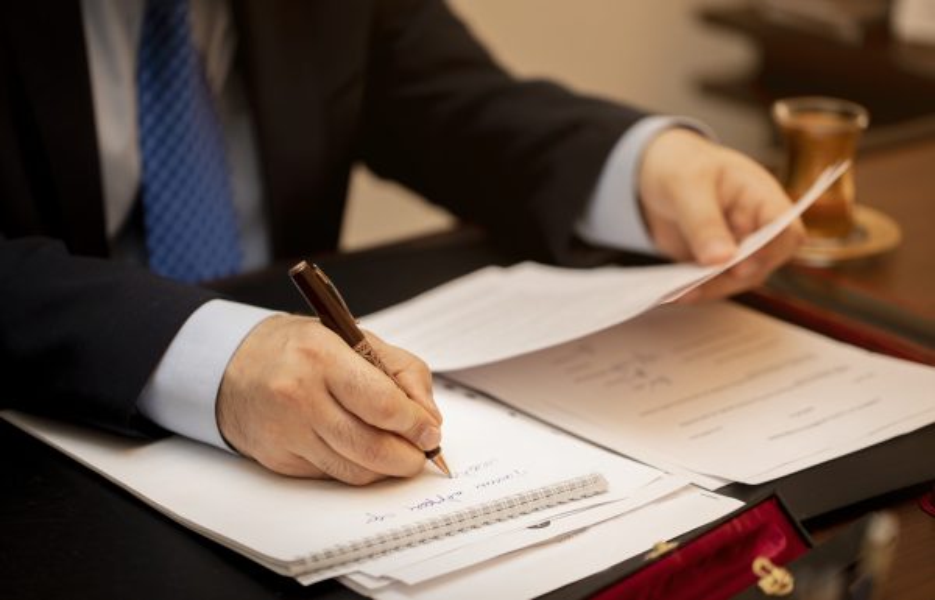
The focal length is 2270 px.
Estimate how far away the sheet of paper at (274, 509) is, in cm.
116.6
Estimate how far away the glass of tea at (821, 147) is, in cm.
148.3
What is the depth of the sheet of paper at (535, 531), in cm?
112.1
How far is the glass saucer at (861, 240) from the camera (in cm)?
148.2
